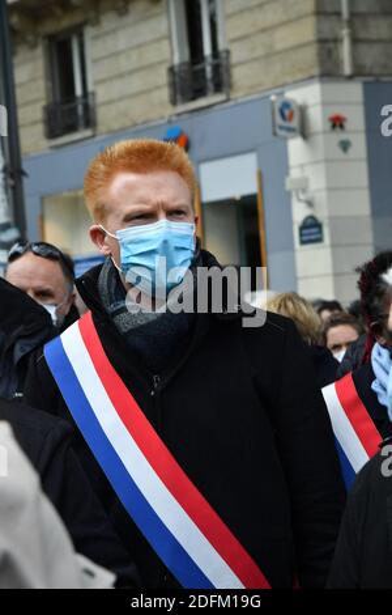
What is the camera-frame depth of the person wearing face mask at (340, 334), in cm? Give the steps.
Edges: (352, 316), (328, 349)
Real size across the view: about 26.4 cm
Size in pixels = sqrt((352 - 328)^2 + (349 - 316)^2) = 41 px
Focal length: about 1140 px
Depth = focal length * real size / size in pixels = 1140 * 26.4 / 41 = 734.0 cm
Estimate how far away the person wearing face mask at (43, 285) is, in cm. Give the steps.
Edges: (10, 249), (79, 316)
Real size across the view: about 36.7 cm
Size in pixels = sqrt((79 - 10)^2 + (316 - 249)^2) = 96 px
Depth = focal length * real size / size in pixels = 1140 * 36.7 / 96 = 435.8 cm
